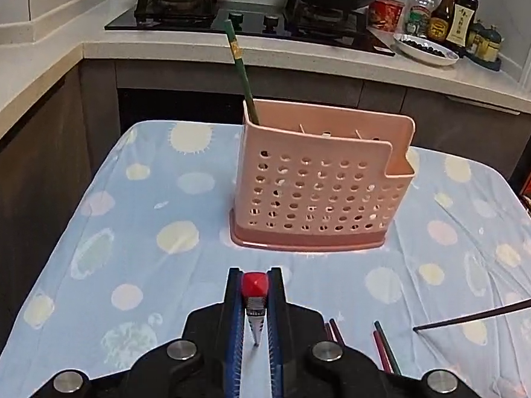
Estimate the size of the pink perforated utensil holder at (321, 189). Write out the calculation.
Actual span: about 16.0 cm
Edge pixels: (316, 251), (332, 106)
Apparent span = sqrt((332 - 316)^2 + (251 - 106)^2) = 146 px
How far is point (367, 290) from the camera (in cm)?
36.8
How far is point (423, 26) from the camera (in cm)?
117.6
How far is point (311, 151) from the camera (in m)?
0.33
